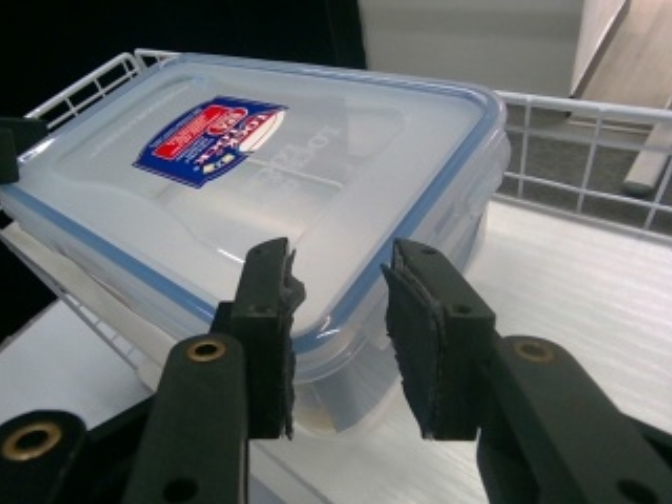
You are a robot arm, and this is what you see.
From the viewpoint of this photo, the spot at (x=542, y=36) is 1413 millimetres away.
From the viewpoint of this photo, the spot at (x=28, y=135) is 212 millimetres away.
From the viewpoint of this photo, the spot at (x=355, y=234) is 130 millimetres away.
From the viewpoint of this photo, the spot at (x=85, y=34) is 952 millimetres away.
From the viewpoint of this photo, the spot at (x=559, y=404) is 60 millimetres away.
